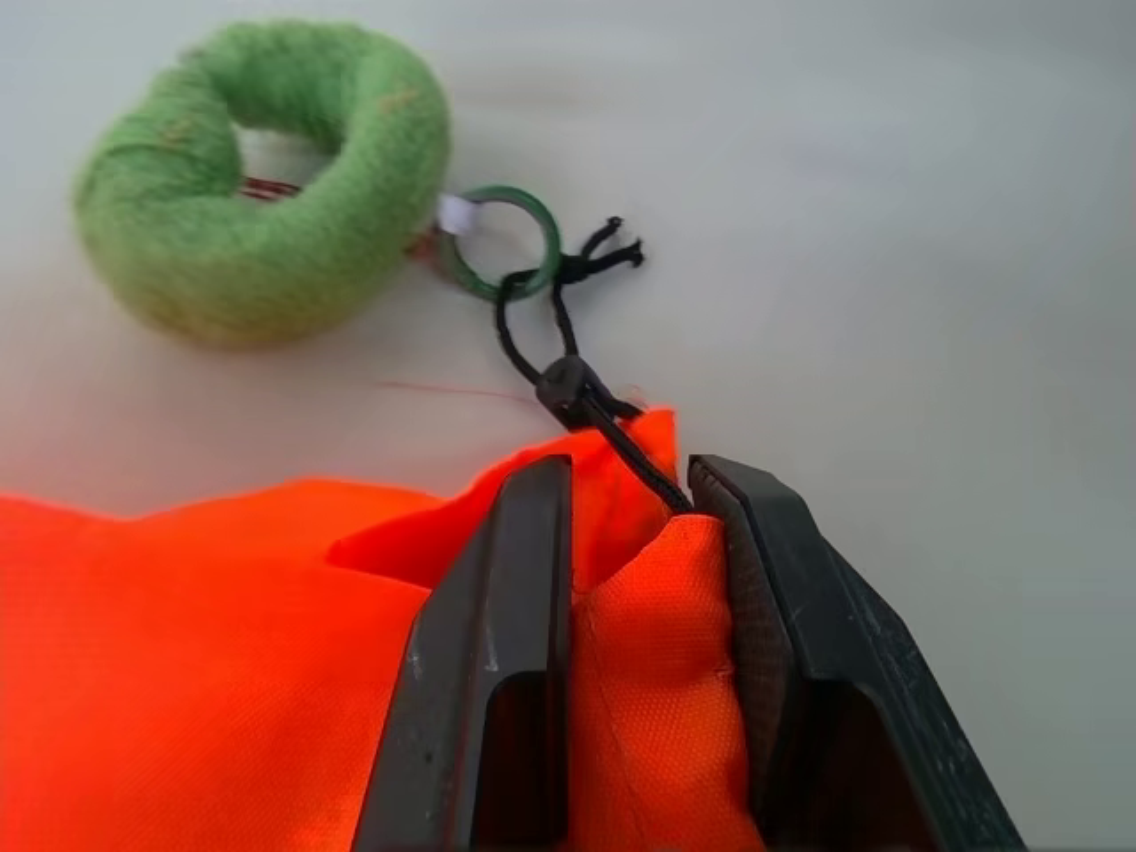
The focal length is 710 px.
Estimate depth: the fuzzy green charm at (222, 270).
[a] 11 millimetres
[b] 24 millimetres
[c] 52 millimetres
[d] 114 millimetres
d
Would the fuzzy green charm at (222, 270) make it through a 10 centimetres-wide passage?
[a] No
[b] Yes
b
